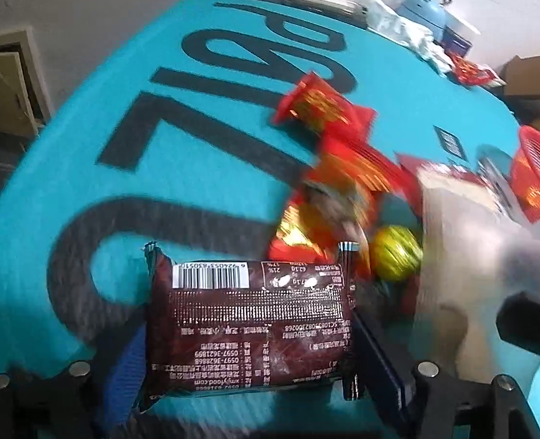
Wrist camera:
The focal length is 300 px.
1. What's the depth to the dark brown snack packet at (247,323) (cm)?
About 9.4cm
2. How far are the surface at (167,211) and the dark brown snack packet at (247,323) from each other (cm)?
About 7.7cm
3. Need depth of the teal bench at (203,61) from the camera. Measure in cm.
About 22.6cm
4. What depth would a depth sensor at the camera report for the surface at (167,211) (cm)?
About 14.4cm
5. Which is nearest the camera out of the surface at (146,229) and the surface at (456,283)?
The surface at (456,283)
6. Looking at this photo, what's the depth of the surface at (197,265) (cm)?
About 10.0cm
7. distance from the teal bench at (203,61) to the surface at (146,229) (cm)?
About 16.7cm
8. Who is nearer to the camera, the surface at (241,50) or the surface at (269,315)?
The surface at (269,315)
